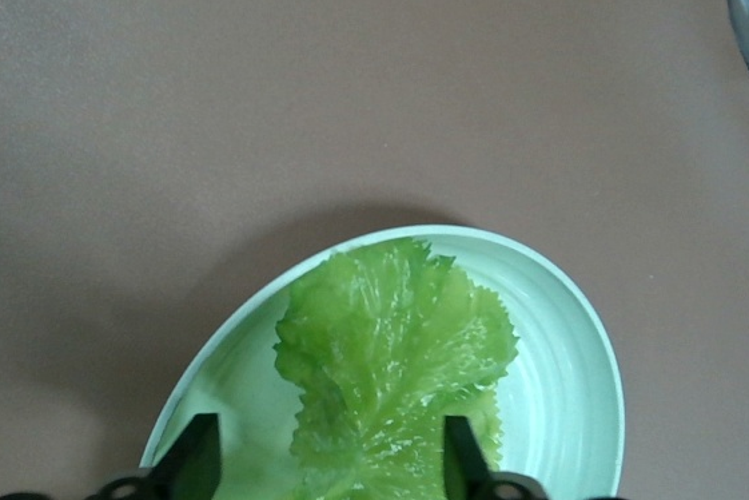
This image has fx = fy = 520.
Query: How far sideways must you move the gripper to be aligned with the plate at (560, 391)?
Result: 9.6 centimeters to the right
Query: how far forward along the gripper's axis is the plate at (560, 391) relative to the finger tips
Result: ~6.2 centimeters
